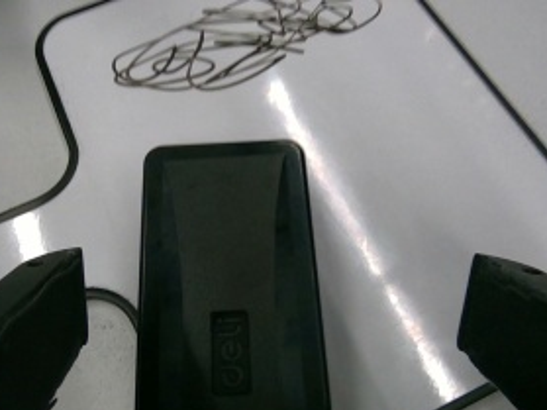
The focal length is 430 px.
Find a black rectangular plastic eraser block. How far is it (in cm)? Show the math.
Pixel: (234, 397)
Endpoints: (142, 306), (318, 306)
Apparent size = 318 - 142 = 176 px
True size: about 4.7 cm
Depth = focal length * true size / apparent size = 430 * 4.7 / 176 = 11.5 cm
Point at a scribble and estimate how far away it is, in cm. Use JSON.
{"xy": [212, 53], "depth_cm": 17.7}
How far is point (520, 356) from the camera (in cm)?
7.6
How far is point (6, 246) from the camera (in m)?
0.153
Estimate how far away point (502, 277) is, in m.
0.080
